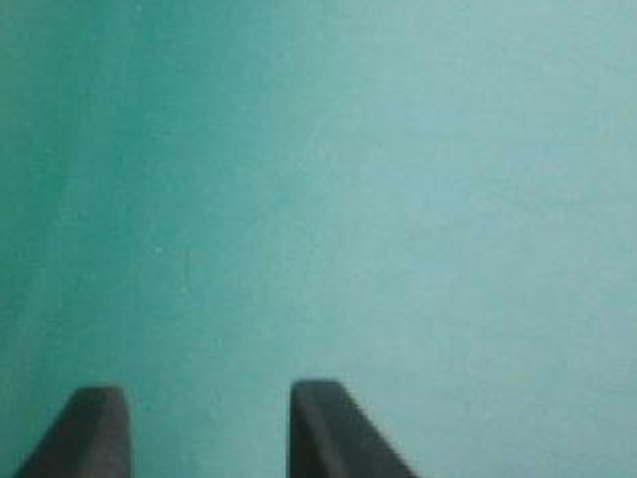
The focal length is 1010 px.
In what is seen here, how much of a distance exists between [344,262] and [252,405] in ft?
0.145

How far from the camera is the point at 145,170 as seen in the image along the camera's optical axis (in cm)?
26.1

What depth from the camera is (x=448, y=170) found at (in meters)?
0.277

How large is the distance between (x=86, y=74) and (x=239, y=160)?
0.048 metres

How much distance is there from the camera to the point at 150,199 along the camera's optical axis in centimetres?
25.9

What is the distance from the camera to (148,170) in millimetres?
261

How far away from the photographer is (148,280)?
25.3 cm

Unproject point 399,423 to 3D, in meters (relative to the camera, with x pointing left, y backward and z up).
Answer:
(-0.019, -0.256, -0.045)

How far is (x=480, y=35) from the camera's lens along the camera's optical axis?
29.0cm

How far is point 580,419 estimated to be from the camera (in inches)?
10.44

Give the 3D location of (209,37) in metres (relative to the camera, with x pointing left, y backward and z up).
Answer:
(0.030, -0.274, 0.056)

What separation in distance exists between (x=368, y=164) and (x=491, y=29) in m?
0.055

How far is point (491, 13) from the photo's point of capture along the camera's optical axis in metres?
0.292

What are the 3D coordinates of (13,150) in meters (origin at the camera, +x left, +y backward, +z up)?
(0.079, -0.256, 0.023)

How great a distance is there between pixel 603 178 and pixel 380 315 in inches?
2.91

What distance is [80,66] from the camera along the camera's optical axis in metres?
0.265

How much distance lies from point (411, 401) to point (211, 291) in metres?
0.057

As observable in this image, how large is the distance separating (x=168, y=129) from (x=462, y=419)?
105 mm
